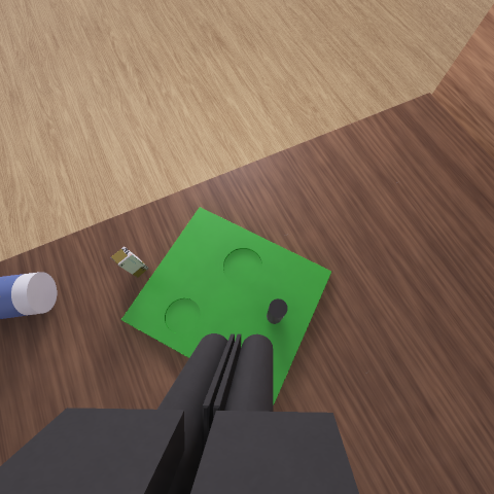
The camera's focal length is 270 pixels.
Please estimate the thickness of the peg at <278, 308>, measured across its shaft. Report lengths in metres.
0.019
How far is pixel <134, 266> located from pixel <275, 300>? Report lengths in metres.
0.176
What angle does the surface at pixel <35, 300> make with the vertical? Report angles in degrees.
0
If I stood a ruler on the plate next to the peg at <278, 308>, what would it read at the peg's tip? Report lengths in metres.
0.063
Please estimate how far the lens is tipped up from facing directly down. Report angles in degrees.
21
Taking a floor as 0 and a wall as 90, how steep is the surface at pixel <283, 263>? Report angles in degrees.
0
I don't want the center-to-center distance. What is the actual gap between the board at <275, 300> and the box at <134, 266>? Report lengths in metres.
0.013
